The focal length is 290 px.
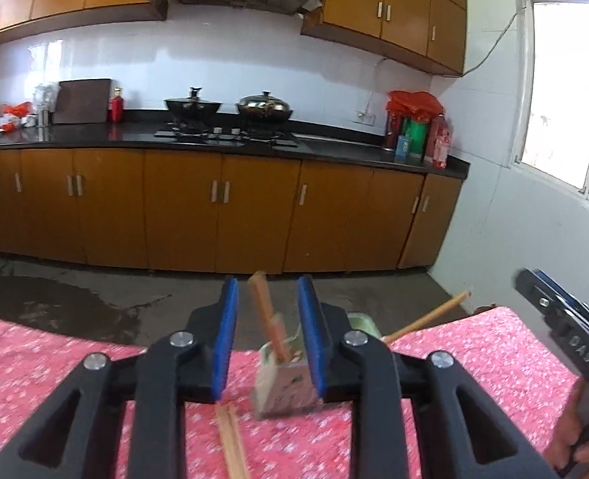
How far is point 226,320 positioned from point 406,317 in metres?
1.674

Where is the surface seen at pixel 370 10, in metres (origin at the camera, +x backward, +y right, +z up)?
(-1.232, 0.476, 1.291)

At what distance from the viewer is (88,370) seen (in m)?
0.062

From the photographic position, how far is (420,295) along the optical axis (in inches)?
69.96

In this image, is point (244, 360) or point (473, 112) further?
point (473, 112)

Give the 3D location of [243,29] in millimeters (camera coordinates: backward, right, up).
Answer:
(-1437, -295, 1301)

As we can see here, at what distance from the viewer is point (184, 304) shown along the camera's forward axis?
53.47 inches

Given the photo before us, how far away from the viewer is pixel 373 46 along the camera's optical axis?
153.4 cm

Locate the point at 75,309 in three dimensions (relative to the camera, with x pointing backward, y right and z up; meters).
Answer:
(-1.094, -1.062, -0.378)

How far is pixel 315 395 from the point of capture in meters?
0.330

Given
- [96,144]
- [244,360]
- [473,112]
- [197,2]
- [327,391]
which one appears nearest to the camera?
[327,391]

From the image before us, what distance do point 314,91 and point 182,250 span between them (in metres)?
1.312

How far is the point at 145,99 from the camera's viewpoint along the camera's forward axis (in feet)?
4.853

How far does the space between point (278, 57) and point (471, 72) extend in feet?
4.439

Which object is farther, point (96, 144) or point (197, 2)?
point (197, 2)

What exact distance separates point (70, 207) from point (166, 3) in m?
1.321

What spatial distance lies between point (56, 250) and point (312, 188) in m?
1.481

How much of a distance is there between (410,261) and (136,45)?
2309 millimetres

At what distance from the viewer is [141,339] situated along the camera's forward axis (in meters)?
1.094

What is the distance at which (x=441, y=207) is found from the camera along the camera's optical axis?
1746 mm

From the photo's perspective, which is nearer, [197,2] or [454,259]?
[197,2]

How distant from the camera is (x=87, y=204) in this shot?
1167 millimetres

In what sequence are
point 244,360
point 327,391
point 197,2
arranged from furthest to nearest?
point 197,2 > point 244,360 > point 327,391
